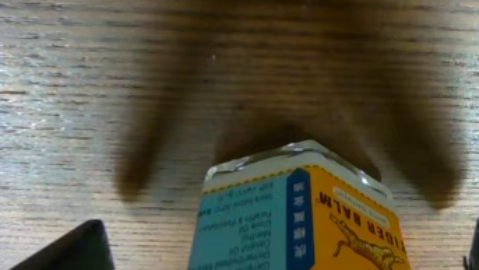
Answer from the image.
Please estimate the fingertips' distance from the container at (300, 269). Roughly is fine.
0.03 m
